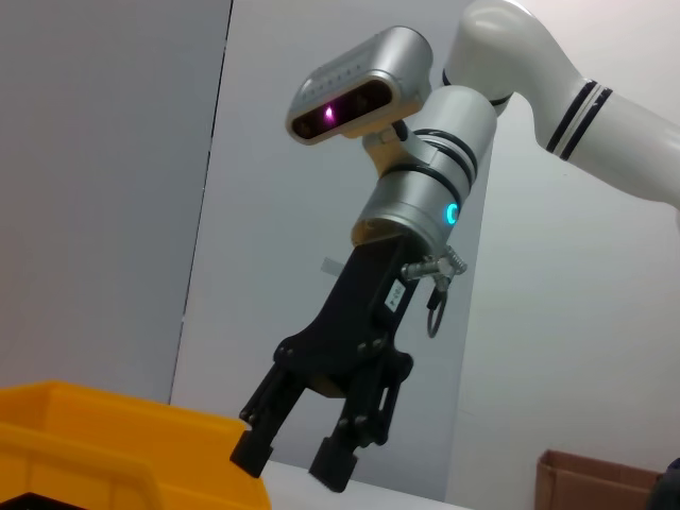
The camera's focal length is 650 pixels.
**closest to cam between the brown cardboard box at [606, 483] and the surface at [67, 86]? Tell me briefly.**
It looks like the surface at [67, 86] is nearer.

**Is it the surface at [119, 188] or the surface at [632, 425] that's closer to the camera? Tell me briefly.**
The nearer one is the surface at [119, 188].

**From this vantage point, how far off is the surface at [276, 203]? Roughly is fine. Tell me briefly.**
It's 92 centimeters away.

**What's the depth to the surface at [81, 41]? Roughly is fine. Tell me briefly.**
About 63 centimeters from the camera.

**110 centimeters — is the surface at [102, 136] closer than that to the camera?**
Yes.

